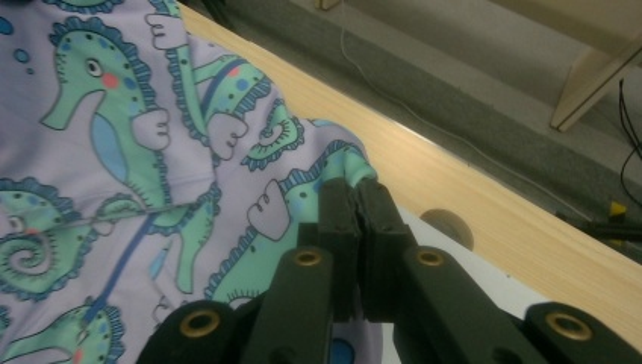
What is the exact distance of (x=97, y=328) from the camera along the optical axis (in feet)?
0.571

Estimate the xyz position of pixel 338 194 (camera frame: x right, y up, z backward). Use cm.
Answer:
(0.5, -0.4, -9.5)

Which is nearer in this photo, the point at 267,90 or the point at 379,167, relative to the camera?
the point at 267,90

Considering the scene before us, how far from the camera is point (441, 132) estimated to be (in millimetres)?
1305

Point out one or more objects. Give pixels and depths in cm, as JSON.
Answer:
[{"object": "garment", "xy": [137, 152], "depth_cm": 17.3}]

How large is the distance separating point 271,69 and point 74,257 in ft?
0.857

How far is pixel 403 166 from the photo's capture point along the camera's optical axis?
0.312 m

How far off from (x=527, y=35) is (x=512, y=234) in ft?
6.605

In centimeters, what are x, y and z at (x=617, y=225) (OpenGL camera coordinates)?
(95.4, -13.9, -105.2)

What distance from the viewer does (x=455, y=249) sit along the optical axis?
0.245 m

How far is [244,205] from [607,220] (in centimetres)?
147.7

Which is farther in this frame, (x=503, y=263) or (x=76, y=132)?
(x=503, y=263)

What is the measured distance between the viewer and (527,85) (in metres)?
1.553

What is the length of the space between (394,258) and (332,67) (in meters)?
1.450

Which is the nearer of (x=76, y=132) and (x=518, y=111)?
(x=76, y=132)

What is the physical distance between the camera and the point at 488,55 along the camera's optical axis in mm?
1647

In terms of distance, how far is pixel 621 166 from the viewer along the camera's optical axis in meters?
1.320

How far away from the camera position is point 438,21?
175.7 cm
